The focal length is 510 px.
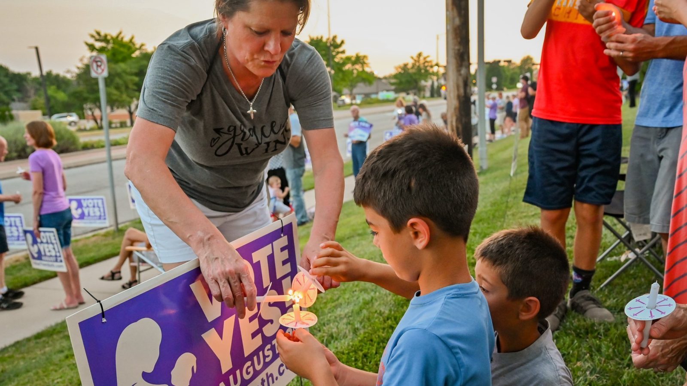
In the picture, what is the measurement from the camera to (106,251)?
26.6ft

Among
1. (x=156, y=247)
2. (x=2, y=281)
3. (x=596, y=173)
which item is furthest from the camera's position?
(x=2, y=281)

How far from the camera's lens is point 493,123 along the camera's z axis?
918 inches

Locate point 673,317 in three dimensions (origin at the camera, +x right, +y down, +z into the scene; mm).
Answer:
(1001, 377, 1542)

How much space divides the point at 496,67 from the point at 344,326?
1355 inches

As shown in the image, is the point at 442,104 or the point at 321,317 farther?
the point at 442,104

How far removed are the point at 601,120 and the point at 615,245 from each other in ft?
5.23

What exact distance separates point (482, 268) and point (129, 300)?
1.26 m

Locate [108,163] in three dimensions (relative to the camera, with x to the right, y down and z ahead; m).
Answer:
(-4.13, -0.52, 8.94)

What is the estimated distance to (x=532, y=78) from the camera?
68.5ft

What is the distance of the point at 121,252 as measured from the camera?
6.15 metres

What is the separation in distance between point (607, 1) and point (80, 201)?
7.58 m

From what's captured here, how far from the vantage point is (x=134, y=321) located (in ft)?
4.82

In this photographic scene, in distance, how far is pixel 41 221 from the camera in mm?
5617

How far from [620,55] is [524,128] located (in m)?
17.6

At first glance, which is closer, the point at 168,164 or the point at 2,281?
the point at 168,164

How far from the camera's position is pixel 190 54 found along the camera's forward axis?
1729 millimetres

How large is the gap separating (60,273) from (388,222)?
545 centimetres

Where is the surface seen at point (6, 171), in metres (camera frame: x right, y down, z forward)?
(-10.50, -0.66, 15.84)

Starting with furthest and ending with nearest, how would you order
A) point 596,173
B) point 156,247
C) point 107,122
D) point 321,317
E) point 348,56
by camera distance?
point 348,56 → point 107,122 → point 321,317 → point 596,173 → point 156,247

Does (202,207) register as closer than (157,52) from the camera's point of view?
No

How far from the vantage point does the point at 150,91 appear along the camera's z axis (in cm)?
164

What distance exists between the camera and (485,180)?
10.5 m
